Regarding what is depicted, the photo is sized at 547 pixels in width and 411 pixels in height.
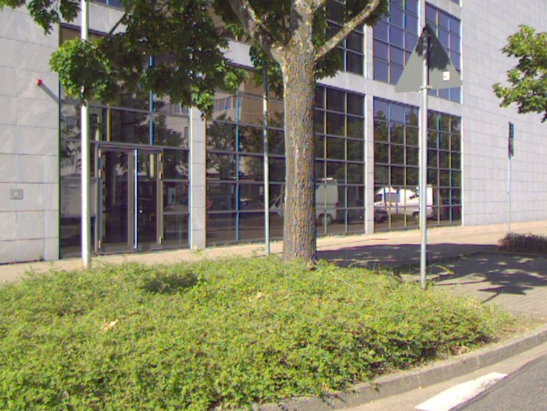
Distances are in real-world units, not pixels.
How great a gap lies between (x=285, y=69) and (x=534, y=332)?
3965 millimetres

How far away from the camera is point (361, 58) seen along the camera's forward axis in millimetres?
28731

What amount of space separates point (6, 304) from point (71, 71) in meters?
6.07

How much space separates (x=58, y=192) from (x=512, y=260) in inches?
419

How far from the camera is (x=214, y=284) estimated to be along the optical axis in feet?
23.7

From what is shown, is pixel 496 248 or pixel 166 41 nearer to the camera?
pixel 166 41

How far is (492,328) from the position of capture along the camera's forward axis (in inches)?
321

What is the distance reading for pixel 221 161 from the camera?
68961 mm

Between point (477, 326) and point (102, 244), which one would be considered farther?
point (102, 244)

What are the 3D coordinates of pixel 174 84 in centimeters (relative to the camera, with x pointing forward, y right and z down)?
(1058, -147, -170)

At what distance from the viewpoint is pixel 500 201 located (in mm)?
42850

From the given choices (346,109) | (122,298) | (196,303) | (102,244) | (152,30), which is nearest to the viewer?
(122,298)

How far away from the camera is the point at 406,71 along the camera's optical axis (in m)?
8.63

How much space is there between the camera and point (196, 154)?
20.5 meters

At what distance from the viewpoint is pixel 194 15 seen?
10.2 m

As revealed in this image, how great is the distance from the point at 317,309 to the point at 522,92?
47.8 ft

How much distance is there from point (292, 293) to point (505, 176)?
3919 cm

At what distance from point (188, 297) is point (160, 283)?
61cm

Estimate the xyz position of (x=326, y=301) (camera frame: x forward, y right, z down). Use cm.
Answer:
(665, 47, 83)

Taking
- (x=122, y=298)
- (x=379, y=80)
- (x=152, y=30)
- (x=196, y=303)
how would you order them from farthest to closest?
(x=379, y=80), (x=152, y=30), (x=196, y=303), (x=122, y=298)

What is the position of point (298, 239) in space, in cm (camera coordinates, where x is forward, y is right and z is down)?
(861, 28, 38)

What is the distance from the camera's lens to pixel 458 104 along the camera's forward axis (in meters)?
37.4
